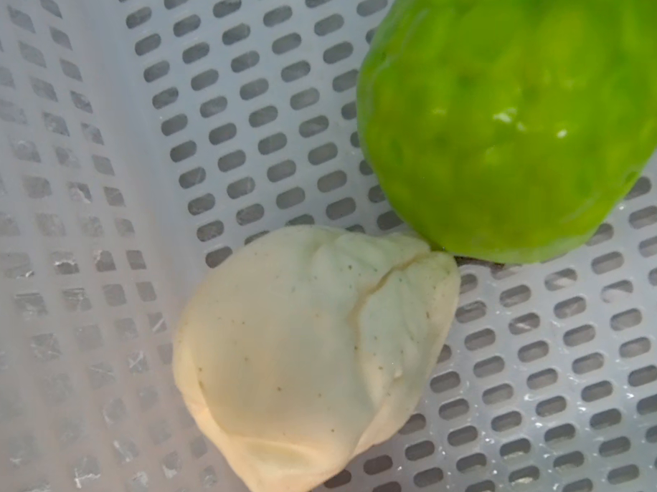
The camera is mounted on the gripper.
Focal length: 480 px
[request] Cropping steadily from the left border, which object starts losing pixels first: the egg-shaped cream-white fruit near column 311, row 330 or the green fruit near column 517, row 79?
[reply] the egg-shaped cream-white fruit
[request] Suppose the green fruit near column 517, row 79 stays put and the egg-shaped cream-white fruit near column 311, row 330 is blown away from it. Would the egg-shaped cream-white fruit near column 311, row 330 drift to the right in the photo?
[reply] no
